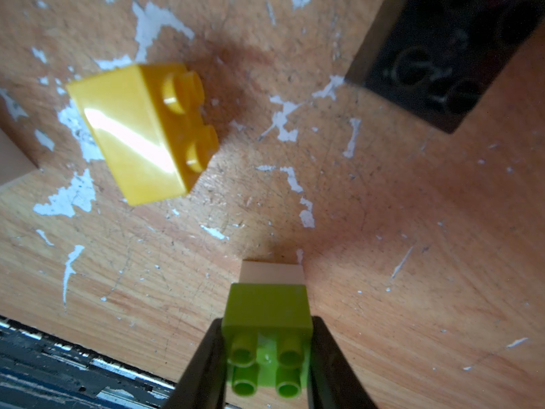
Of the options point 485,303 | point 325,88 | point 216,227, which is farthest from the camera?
point 485,303

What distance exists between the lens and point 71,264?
12.3 centimetres

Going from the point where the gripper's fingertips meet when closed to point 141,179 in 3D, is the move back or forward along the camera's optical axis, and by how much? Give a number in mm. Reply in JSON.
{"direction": "back", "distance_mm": 33}

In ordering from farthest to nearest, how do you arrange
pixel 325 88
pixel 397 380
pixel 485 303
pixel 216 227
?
pixel 397 380 > pixel 485 303 > pixel 216 227 > pixel 325 88

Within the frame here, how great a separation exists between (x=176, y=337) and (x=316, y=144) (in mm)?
145

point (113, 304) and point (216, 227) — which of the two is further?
point (113, 304)

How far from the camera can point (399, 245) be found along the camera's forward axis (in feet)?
0.370

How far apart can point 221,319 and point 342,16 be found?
0.108 m

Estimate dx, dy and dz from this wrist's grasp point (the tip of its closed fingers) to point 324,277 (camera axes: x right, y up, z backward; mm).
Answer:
(29, 12, -28)

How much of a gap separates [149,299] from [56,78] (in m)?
0.109

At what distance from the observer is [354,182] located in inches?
3.84

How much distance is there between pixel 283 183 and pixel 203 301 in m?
0.084

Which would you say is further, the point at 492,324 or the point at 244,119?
the point at 492,324

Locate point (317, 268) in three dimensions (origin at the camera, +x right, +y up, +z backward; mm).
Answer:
(23, -31, -121)

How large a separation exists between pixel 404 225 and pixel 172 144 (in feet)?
0.335

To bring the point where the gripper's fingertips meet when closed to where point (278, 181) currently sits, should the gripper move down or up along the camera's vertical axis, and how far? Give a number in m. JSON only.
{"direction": "up", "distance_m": 0.058}

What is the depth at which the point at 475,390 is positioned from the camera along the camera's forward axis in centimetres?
17.5

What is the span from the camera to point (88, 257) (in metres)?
0.120

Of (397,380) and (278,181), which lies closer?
(278,181)

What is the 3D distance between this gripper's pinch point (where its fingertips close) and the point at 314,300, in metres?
0.044

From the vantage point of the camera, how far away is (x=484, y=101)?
0.271 feet

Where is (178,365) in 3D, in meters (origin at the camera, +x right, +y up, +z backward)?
(-0.069, -0.110, -0.168)

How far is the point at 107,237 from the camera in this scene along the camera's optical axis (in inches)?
4.48

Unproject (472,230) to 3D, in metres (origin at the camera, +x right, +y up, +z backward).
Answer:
(0.093, -0.011, -0.108)

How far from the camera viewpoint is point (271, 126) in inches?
3.43

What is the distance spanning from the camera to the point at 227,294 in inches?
5.16

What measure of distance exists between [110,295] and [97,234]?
0.042 metres
